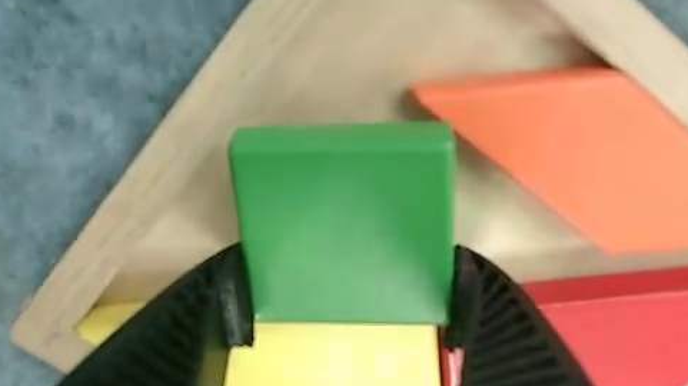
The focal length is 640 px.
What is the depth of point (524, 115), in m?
0.12
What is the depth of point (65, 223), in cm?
12.8
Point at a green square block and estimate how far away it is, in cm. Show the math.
Location: (345, 206)
Edges: (241, 223), (452, 223)
Size in pixels = 452 - 241 = 211 px
Physical size ≈ 3.5 cm
Distance = focal length · physical size / size in pixels = 640 · 3.5 / 211 = 10.6 cm
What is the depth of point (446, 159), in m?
0.10
